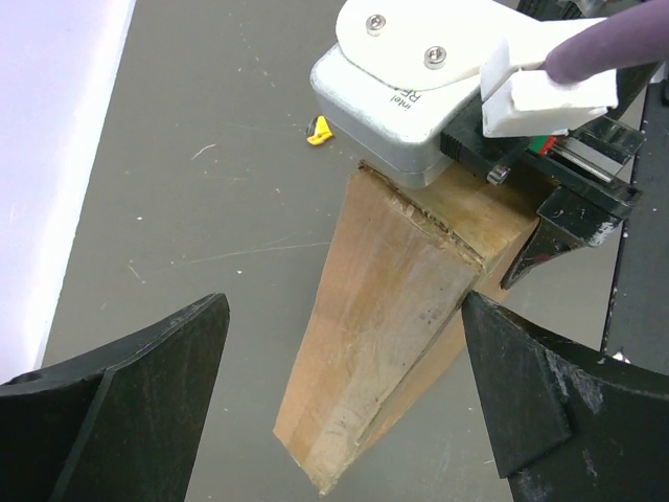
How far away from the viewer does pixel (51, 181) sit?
60.7 cm
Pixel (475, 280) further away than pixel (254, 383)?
Nope
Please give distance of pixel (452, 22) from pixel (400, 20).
1.2 cm
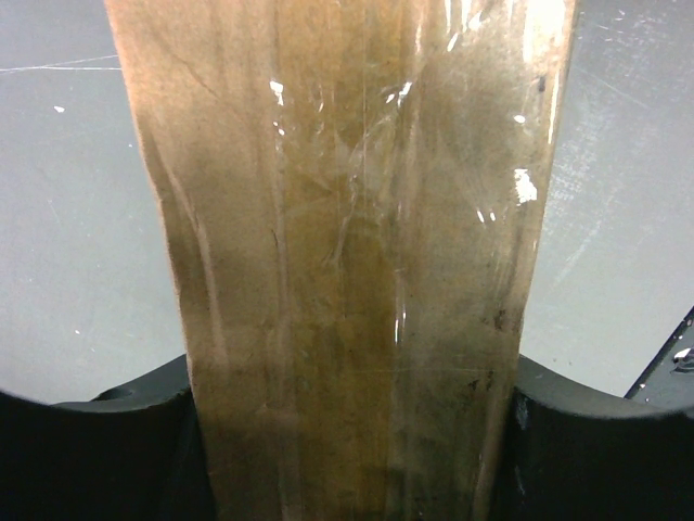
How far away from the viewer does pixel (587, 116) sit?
21.4 cm
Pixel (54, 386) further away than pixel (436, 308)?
Yep
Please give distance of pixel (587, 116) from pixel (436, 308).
19.6 cm
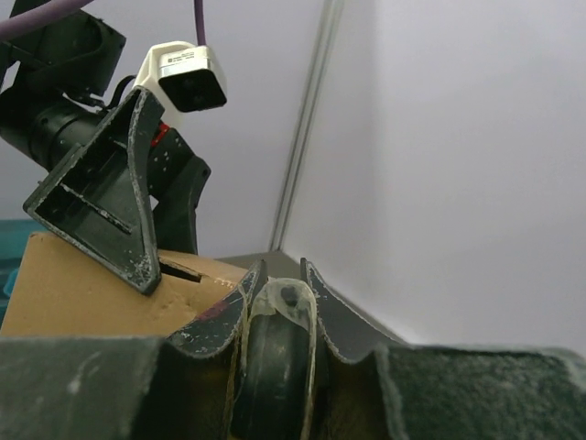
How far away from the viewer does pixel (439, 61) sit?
65.7 cm
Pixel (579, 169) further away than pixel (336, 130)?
Nope
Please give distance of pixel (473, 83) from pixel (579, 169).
21.7 cm
